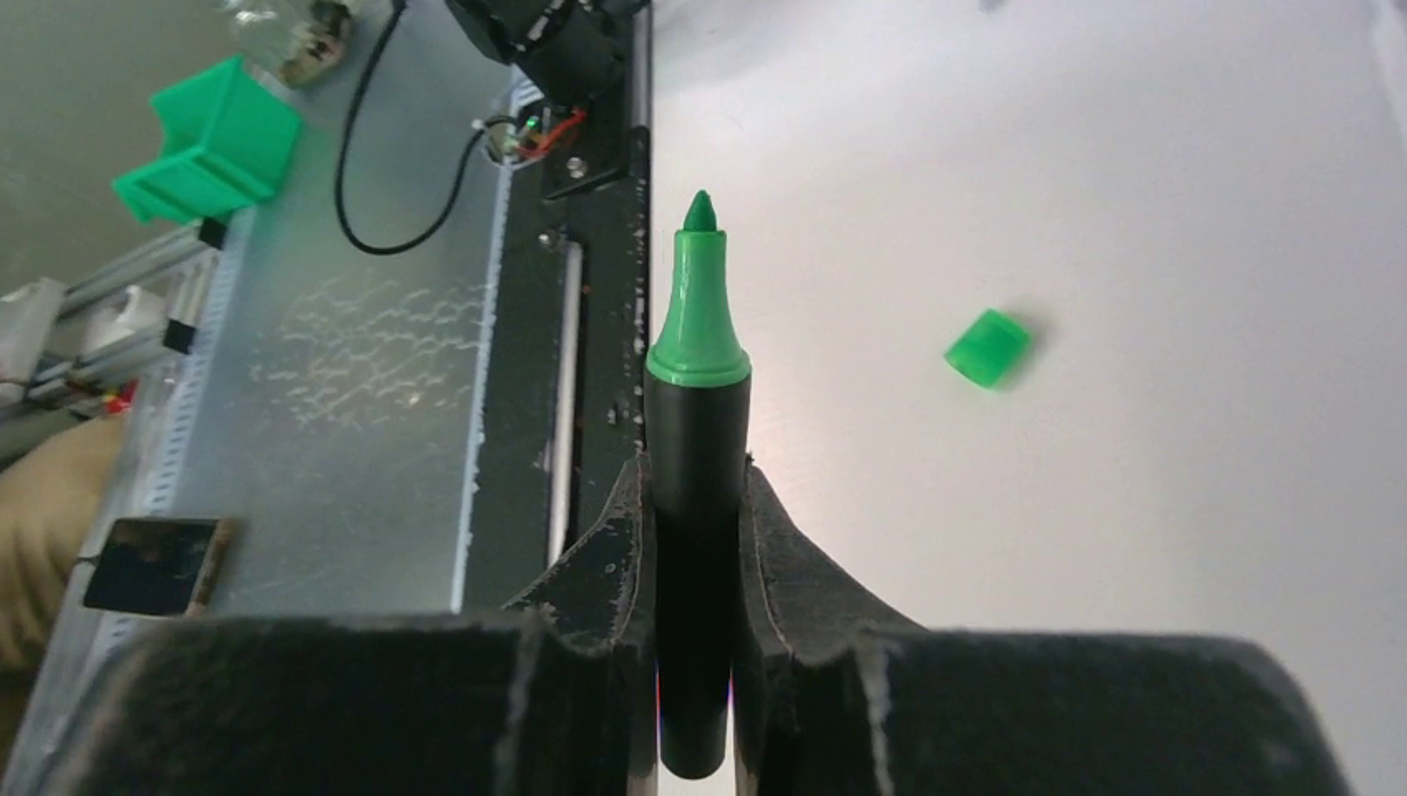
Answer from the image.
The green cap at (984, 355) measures 3 centimeters across.
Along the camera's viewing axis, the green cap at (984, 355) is 32 centimeters out.
